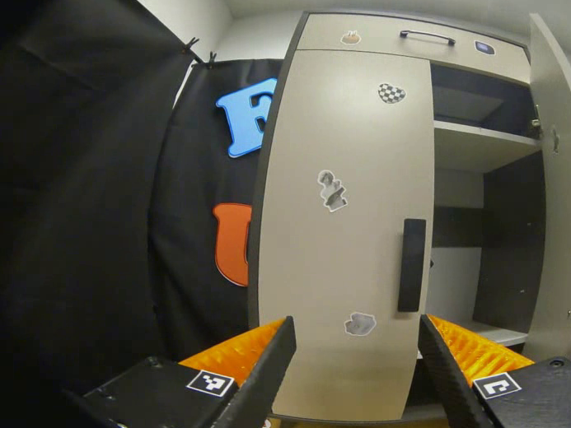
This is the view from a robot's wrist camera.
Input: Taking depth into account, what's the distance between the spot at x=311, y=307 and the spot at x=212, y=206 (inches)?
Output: 22.4 inches
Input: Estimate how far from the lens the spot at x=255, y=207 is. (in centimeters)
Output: 36.4 centimeters
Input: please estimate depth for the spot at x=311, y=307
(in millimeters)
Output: 344 millimeters
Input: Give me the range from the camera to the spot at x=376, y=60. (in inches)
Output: 13.9 inches
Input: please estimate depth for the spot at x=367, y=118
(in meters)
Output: 0.345 meters
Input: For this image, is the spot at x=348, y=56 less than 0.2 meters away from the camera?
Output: No
